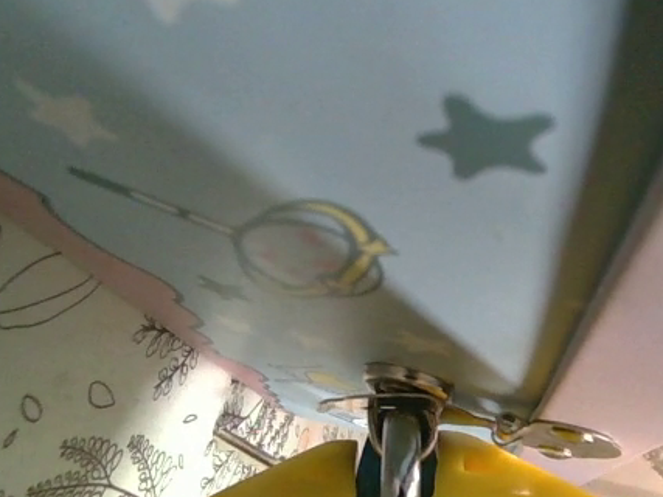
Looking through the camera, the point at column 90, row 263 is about 78 millimetres away.
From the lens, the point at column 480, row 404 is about 84 millimetres away.
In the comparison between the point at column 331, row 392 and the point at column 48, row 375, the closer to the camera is the point at column 48, row 375.
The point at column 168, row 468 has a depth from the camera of 111 millimetres.
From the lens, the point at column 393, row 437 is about 74 millimetres away.
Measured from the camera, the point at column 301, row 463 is 82 millimetres away.
